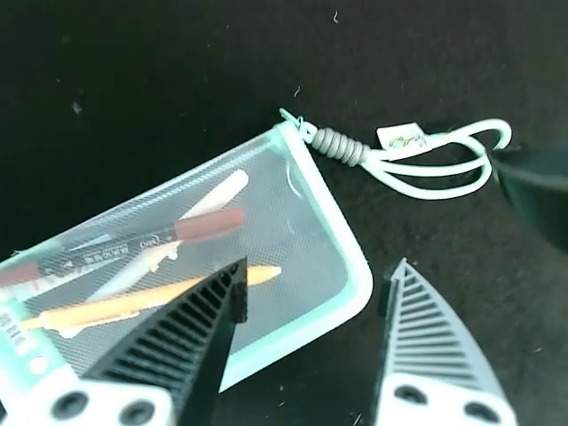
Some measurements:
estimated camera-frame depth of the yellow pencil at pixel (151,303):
9 in.
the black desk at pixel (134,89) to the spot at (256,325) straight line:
6 in.
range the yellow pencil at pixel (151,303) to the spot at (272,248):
3 in.
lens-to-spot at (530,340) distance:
10 in.
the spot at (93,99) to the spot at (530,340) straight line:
12 in.
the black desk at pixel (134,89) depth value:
9 in.
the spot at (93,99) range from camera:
9 in.
